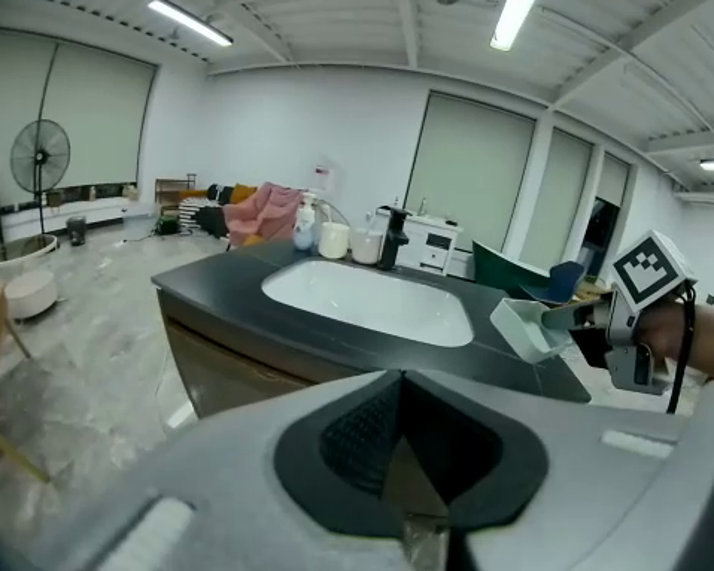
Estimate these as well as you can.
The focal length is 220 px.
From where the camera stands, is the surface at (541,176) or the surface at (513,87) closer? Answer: the surface at (513,87)
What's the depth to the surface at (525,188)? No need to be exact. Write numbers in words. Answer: two hundred forty-three centimetres
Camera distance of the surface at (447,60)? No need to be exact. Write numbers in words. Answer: one hundred ninety-five centimetres
